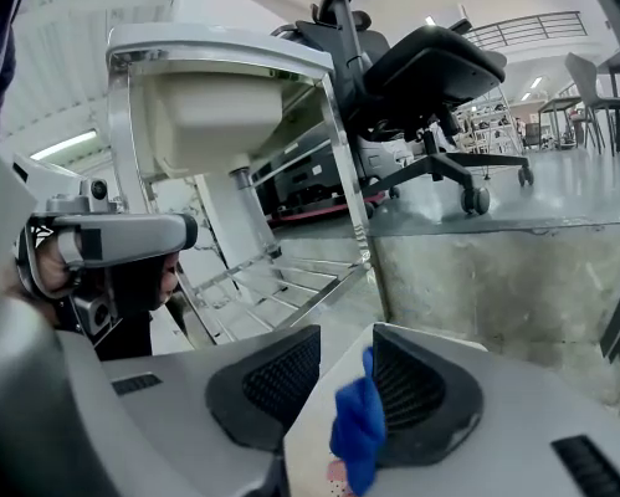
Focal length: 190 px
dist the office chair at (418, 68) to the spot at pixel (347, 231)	20 inches
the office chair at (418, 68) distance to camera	11 inches
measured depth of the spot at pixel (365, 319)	23 inches
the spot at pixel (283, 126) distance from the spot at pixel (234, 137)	11 inches
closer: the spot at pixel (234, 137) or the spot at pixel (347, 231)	the spot at pixel (234, 137)
